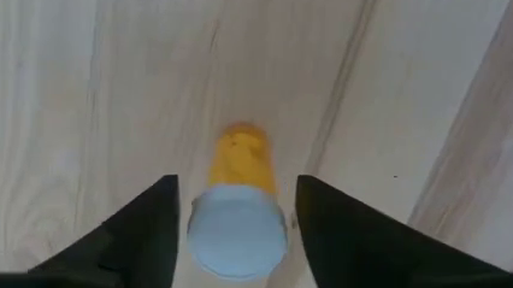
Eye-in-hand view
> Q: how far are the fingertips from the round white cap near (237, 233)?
11 millimetres.
